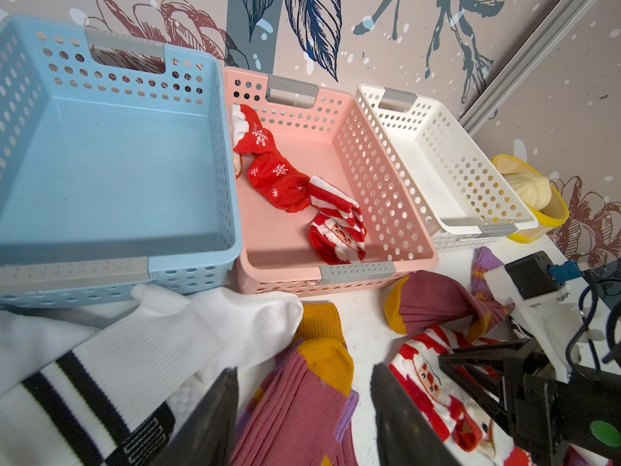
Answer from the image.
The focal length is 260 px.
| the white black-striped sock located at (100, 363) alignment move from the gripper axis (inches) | left: 6, down: 3 |
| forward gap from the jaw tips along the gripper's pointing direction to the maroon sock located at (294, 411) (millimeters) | 64 |
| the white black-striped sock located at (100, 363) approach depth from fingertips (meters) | 0.07 |
